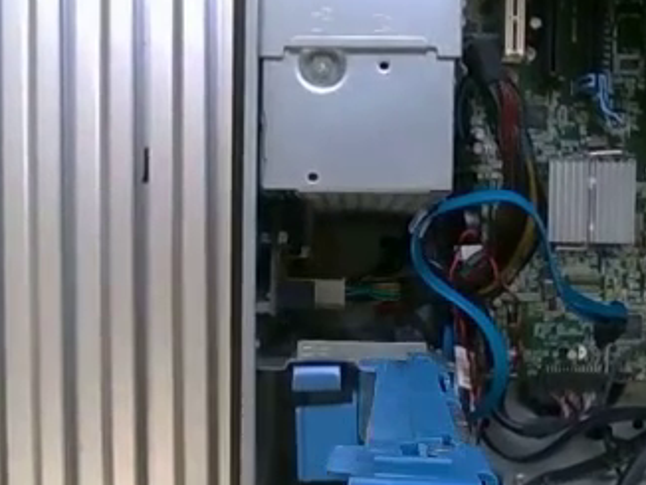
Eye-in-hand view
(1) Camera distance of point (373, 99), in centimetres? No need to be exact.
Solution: 26 cm
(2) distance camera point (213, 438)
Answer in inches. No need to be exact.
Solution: 16 in
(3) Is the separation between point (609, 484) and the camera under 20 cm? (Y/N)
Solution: N
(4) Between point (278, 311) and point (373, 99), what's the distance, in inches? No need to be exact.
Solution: 3 in
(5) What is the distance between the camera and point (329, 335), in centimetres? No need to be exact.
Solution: 32 cm
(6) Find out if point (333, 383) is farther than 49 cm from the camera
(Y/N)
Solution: N
